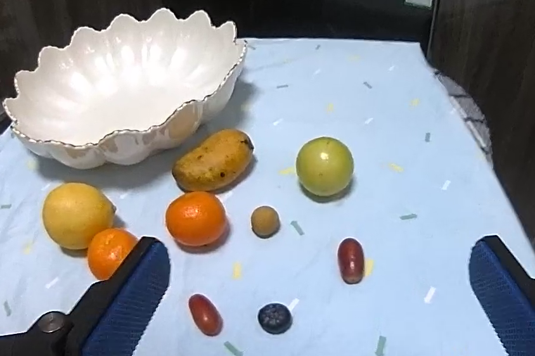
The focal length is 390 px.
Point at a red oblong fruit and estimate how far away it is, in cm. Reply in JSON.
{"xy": [205, 313], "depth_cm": 22.6}
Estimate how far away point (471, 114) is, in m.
0.42
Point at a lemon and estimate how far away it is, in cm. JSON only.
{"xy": [78, 216], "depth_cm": 25.0}
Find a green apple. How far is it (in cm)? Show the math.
Pixel: (324, 166)
Edges: (324, 136), (324, 199)
Size in the image = 199 - 136 = 63 px
Physical size ~ 5.1 cm
Depth = focal length * physical size / size in the image = 390 * 5.1 / 63 = 31.6 cm
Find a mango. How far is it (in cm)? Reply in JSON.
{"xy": [213, 161], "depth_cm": 32.1}
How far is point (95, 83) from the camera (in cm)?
44.9
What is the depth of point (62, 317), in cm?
6.7
